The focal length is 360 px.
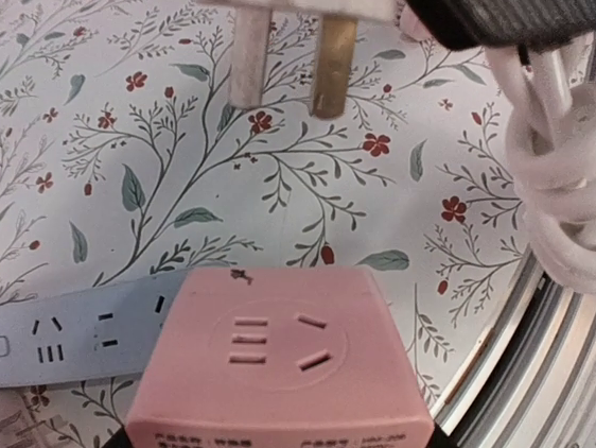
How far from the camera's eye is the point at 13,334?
139 millimetres

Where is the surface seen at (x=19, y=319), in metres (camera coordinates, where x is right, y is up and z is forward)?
(-0.142, -0.049, 0.142)

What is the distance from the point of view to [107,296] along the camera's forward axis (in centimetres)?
15.1

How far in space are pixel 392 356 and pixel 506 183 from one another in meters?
0.199

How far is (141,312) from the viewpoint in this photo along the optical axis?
0.151 meters

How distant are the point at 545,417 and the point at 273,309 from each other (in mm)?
214

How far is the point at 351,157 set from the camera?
0.705ft

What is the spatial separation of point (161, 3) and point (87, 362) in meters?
0.271

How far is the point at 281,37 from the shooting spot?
0.792ft

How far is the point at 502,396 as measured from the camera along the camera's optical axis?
17.9 centimetres

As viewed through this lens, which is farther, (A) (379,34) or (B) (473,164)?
(A) (379,34)

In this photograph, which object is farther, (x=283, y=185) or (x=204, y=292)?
(x=283, y=185)

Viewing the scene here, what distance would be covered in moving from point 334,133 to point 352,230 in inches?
2.49

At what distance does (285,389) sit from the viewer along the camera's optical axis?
0.210 ft

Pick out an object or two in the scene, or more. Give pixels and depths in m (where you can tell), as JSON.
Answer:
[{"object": "white cord", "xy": [567, 157]}, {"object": "pink socket cube", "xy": [276, 391], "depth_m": 0.064}]

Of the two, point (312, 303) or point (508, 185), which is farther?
point (508, 185)

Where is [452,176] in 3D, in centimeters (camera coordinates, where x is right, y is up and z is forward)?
(9.9, 3.0, 21.8)

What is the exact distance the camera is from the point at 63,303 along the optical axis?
0.148 meters
